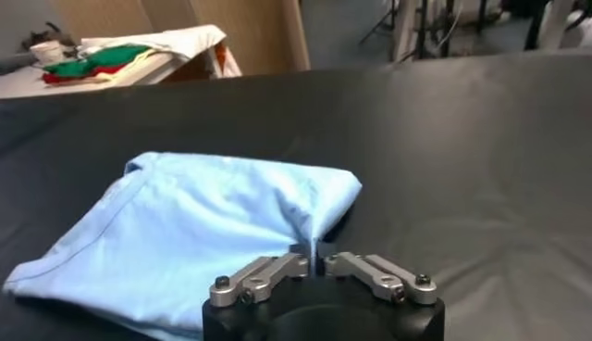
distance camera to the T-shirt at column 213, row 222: 25.4 cm
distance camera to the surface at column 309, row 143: 38.0 cm
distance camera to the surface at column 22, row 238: 34.4 cm
